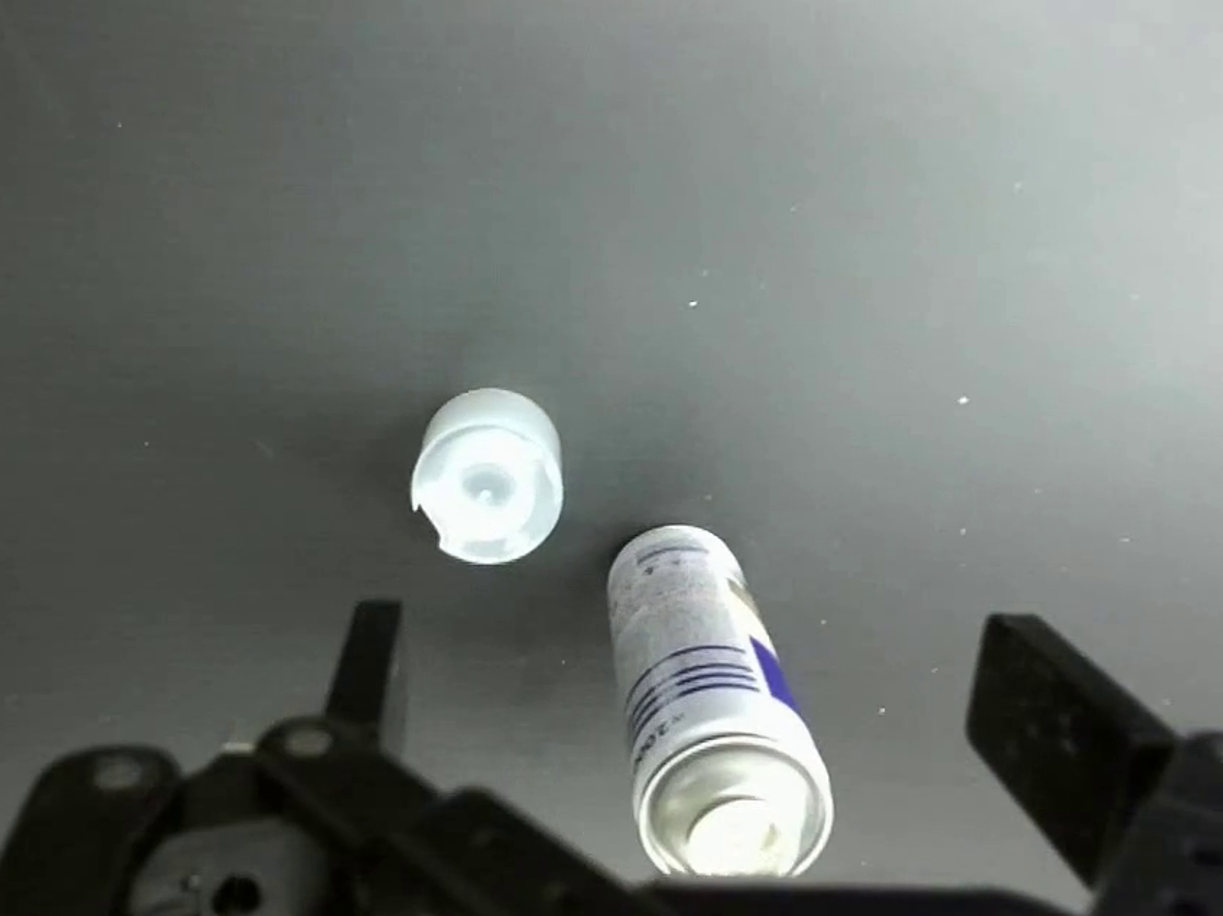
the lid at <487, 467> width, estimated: 58 millimetres
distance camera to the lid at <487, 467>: 411 millimetres
